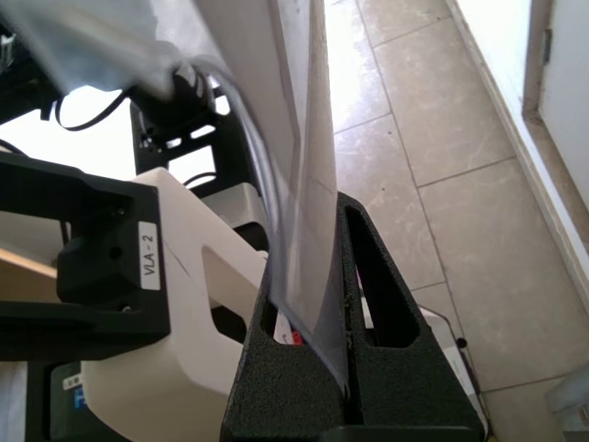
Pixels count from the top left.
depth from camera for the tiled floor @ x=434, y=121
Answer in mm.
1520mm.

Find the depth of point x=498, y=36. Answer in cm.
120.5cm.

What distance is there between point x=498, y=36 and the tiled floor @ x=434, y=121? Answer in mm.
355mm.

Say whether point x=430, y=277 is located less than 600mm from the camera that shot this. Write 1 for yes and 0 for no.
0

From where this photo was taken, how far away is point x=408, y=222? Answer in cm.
142.7cm.

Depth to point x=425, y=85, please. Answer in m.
1.582m.

